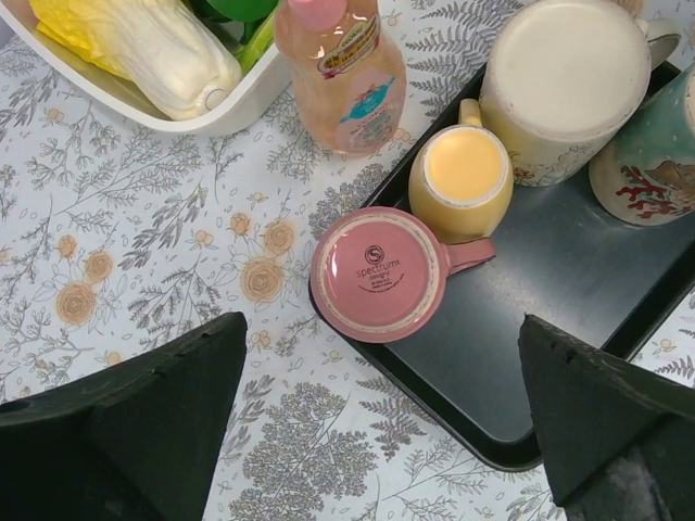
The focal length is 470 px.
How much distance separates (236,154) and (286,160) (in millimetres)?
48

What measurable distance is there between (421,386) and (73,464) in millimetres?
335

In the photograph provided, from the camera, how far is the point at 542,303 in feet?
1.239

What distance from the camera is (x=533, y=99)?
0.289 m

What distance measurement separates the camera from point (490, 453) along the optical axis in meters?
0.360

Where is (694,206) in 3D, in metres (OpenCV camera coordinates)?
(0.246, -0.038, 0.310)

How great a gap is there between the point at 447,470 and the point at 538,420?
0.286 m

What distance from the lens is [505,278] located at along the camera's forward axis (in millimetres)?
385

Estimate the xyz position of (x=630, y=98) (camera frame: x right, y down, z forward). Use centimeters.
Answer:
(17.6, -10.1, 27.6)

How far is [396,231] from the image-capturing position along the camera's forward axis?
0.290m

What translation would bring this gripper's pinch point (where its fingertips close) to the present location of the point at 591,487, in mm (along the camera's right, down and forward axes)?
(40, 27, -58)

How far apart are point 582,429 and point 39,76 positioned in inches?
22.69

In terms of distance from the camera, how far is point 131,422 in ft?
0.281

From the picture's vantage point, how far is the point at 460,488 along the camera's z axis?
37.5 cm

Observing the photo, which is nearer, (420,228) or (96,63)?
(420,228)

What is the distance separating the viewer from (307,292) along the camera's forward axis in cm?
41.6

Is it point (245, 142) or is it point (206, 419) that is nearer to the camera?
point (206, 419)

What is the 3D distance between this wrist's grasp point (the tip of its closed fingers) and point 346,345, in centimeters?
26.3

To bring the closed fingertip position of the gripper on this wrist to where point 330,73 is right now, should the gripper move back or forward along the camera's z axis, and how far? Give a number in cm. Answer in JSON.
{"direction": "forward", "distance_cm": 12.5}

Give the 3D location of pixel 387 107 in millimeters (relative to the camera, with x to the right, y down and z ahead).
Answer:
(31, -116, 356)

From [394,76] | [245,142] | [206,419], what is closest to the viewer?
[206,419]

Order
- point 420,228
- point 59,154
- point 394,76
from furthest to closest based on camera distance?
point 59,154, point 394,76, point 420,228

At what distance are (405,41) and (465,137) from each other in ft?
0.573

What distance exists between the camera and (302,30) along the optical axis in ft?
0.825

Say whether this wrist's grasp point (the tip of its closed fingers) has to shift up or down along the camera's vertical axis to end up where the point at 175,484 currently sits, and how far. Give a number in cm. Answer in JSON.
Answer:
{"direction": "down", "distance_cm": 2.8}

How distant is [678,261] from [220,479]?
42.9 cm

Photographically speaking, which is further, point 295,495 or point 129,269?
point 129,269
